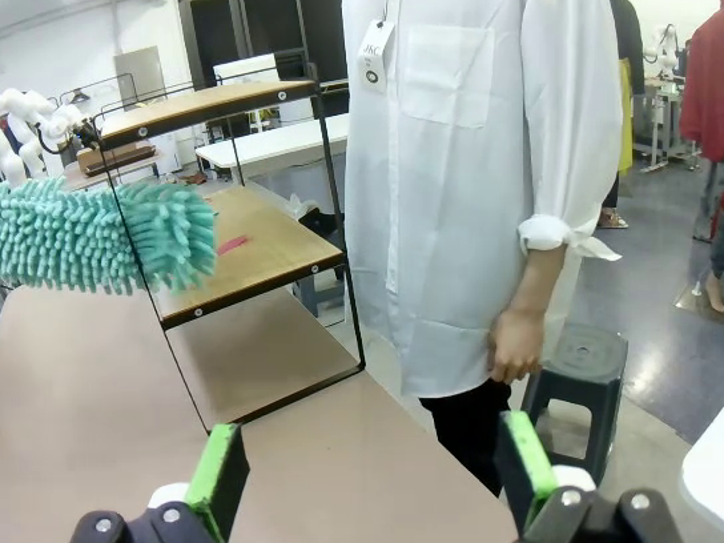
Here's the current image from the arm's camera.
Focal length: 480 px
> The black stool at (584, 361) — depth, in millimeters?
1183
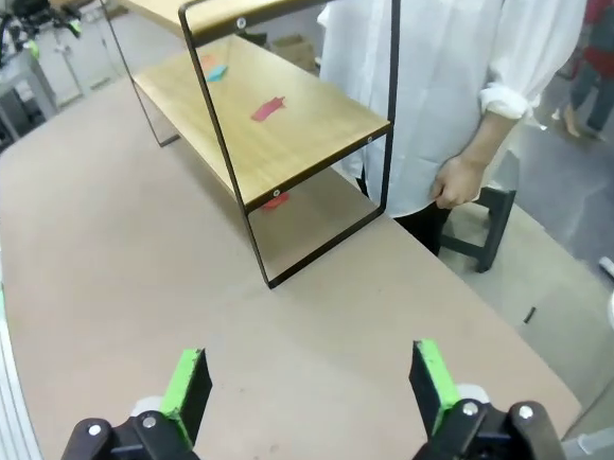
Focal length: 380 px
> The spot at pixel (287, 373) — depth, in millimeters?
420
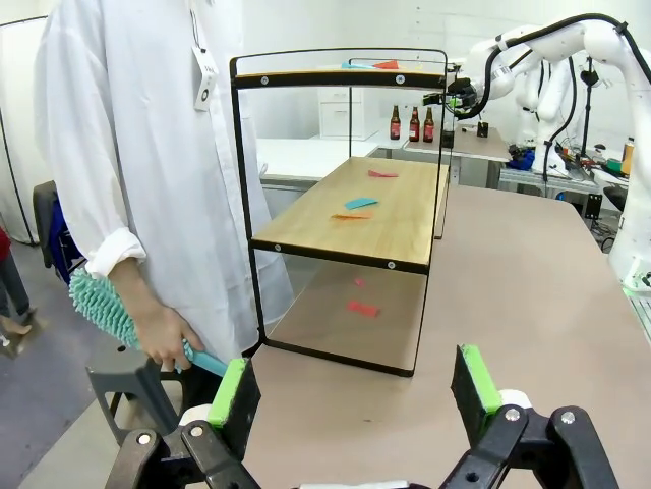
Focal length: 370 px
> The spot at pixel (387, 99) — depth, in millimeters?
2424
